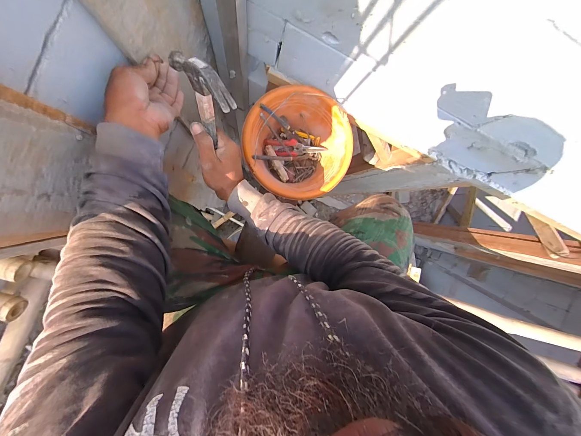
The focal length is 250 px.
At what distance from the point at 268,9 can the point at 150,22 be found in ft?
0.611

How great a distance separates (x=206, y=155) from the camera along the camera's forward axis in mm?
418

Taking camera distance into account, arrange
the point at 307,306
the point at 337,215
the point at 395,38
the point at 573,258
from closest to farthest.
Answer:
the point at 307,306
the point at 395,38
the point at 337,215
the point at 573,258

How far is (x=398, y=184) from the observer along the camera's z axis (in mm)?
1049

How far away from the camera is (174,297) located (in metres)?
0.398

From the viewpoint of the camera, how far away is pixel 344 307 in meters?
0.268

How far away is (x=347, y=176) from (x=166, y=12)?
0.942 meters

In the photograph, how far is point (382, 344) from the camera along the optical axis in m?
0.220

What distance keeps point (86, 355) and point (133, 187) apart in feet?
0.609

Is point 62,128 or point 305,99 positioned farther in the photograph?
point 305,99

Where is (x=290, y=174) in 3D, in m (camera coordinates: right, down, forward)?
(-0.001, -0.122, 0.708)

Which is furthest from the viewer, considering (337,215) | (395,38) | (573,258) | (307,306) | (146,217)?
(573,258)

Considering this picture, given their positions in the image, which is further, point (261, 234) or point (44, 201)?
point (261, 234)

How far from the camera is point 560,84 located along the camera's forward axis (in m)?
0.391

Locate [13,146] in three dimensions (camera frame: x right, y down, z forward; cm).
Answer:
(-28.3, -7.2, 25.5)

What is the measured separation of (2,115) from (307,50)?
1.469ft

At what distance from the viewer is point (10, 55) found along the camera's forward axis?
0.774ft

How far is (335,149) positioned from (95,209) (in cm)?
52.3

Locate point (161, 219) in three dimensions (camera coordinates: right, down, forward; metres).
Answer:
(-0.175, 0.002, 0.341)

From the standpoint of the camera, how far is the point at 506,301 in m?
2.073

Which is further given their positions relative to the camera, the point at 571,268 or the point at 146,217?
the point at 571,268

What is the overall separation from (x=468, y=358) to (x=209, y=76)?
41.5 centimetres

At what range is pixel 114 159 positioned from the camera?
0.308 meters
